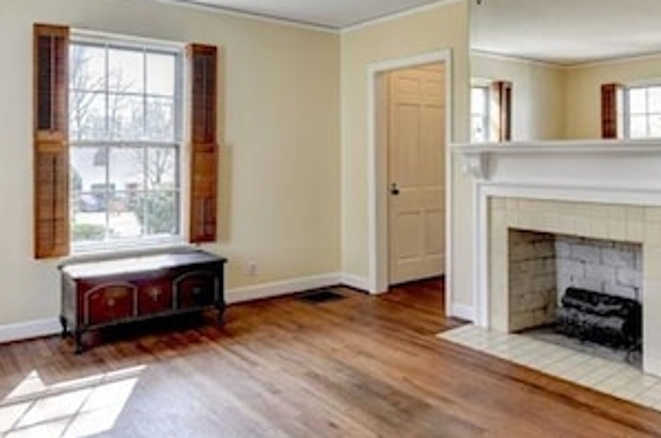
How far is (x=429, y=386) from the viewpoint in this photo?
346 cm

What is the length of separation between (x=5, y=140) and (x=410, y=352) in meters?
3.10

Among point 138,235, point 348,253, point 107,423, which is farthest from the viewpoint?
point 348,253

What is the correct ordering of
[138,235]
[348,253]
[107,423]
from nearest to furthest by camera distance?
[107,423]
[138,235]
[348,253]

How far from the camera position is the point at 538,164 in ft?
12.9

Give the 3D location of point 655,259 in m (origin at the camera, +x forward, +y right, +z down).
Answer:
(3.32, 1.88, 0.23)

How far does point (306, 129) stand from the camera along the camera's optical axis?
5705mm

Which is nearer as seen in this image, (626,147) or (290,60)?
(626,147)

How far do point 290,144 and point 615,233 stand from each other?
3.06 meters

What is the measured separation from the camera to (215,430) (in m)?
3.06

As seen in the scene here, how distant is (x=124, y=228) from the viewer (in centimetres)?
500

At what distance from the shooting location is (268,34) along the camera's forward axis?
212 inches

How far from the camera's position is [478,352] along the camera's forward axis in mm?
3953

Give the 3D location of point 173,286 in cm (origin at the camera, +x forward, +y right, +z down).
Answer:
(464, -111, 47)

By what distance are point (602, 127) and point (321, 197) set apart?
9.68ft

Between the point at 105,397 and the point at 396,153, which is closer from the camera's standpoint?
the point at 105,397

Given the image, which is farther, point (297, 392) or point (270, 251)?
point (270, 251)

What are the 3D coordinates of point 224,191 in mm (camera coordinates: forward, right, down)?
(5325, -879, -261)

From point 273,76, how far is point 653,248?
3.51 metres

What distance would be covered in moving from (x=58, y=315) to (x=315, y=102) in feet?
8.95

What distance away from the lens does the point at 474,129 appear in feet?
14.4

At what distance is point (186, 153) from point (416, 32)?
85.2 inches

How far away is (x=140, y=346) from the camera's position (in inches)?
174
